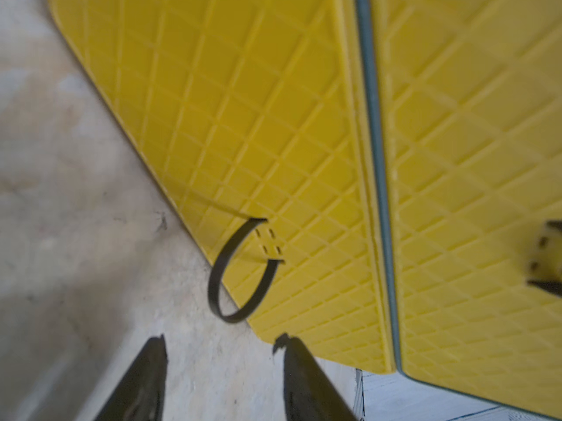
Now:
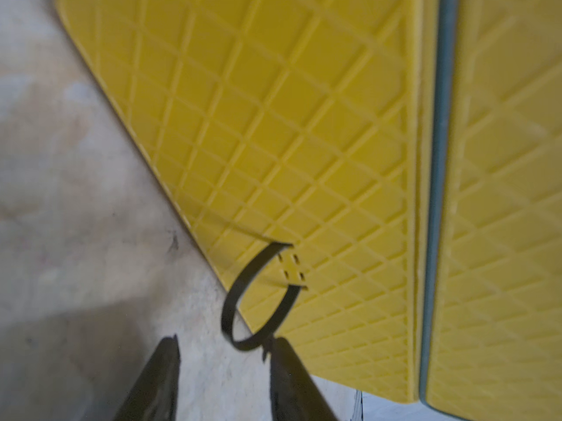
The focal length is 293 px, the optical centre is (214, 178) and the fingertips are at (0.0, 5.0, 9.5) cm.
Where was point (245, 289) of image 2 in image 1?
[227, 264]
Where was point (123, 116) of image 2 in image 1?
[111, 104]
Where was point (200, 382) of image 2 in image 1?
[190, 354]
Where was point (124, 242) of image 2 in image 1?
[115, 219]
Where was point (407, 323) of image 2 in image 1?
[375, 290]
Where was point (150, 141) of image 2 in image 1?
[136, 127]
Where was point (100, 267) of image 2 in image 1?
[93, 240]
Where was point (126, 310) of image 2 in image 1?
[118, 280]
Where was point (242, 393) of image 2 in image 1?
[234, 370]
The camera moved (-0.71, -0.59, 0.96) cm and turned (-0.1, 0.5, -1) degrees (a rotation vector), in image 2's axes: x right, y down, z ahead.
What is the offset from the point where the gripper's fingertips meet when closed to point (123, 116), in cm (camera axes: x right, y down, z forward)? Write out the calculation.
Match in image 1: (111, 104)
Lens distortion: small, but non-square pixels can throw off triangulation
Depth by eye: about 8.2 cm
Right of the camera = (x - centre x) * depth / focal length = (123 - 214) * 8.2 / 293 = -2.5 cm
Down from the camera = (y - centre y) * depth / focal length = (116 - 178) * 8.2 / 293 = -1.7 cm
From the fingertips = (right, down, depth) - fingertips = (-2.5, -1.7, 8.2) - (0.0, 5.0, 9.5) = (-2.5, -6.7, -1.3) cm
Between the fingers? no
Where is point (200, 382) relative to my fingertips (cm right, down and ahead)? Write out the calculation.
Match in image 1: (190, 354)
Lens distortion: small
Without the rotation = (190, 354) rotated by (0.1, -0.5, 1) degrees = (184, 353)
Parallax in y = 353 - 382 = -29 px
Pixels from centre = 353 - 178 = 175 px
Depth = (focal length * move down - pixels from centre * move ahead) / parallax = (293 * (-0.59) - 175 * 0.96) / (-29) = (-172.87 - 168) / (-29) = -340.87 / (-29) = 11.8 cm
Right of the camera: about -0.6 cm
Down from the camera: about 7.7 cm
From the fingertips = (right, down, depth) - fingertips = (-0.6, 7.7, 11.8) - (0.0, 5.0, 9.5) = (-0.6, 2.7, 2.3) cm
Between the fingers? no
